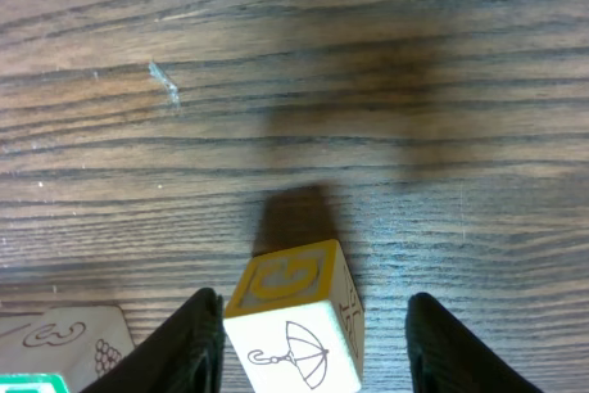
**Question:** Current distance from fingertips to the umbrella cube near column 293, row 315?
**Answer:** approx 0.009 m

